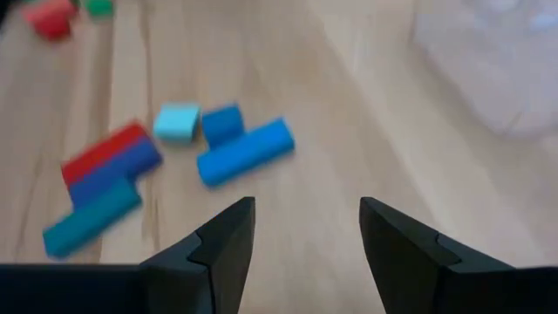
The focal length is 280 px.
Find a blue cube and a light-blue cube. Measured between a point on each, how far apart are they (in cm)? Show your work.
Blue cube: at (222, 122), depth ≈ 22.9 cm
Light-blue cube: at (177, 122), depth ≈ 23.8 cm
Offset in the image plane ≈ 4.0 cm
Depth offset = 23.8 - 22.9 = 0.9 cm
Total distance = √(offset in the image plane² + depth offset²) = √(4.0² + 0.9²) = 4.1 cm
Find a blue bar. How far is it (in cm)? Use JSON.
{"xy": [244, 153], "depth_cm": 21.6}
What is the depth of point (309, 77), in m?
0.260
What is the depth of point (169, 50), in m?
0.318
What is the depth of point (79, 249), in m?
0.218
